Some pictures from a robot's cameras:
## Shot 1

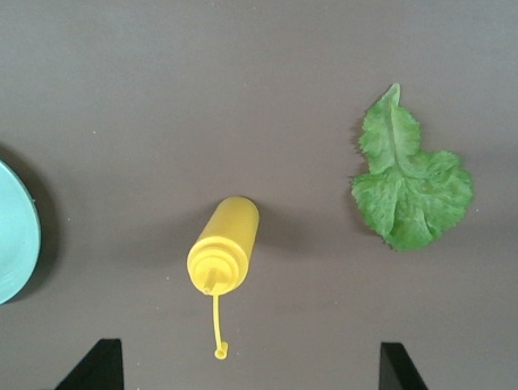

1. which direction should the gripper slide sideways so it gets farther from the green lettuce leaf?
left
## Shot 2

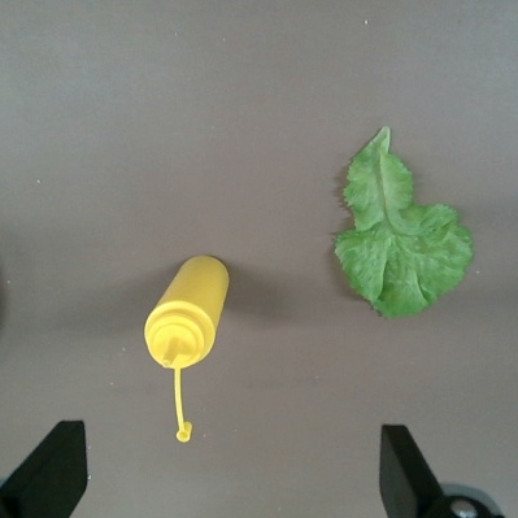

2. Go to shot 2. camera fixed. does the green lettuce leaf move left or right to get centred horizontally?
left
